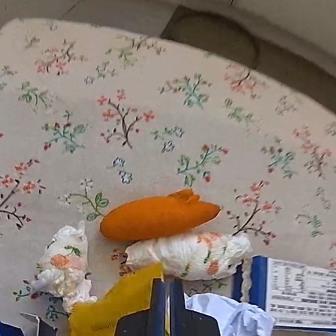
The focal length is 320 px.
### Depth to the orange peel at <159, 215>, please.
22.4 cm.

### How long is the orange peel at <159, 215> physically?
8.6 cm.

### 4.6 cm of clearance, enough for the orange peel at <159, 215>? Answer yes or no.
Yes.

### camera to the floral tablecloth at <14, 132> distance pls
25.1 cm.

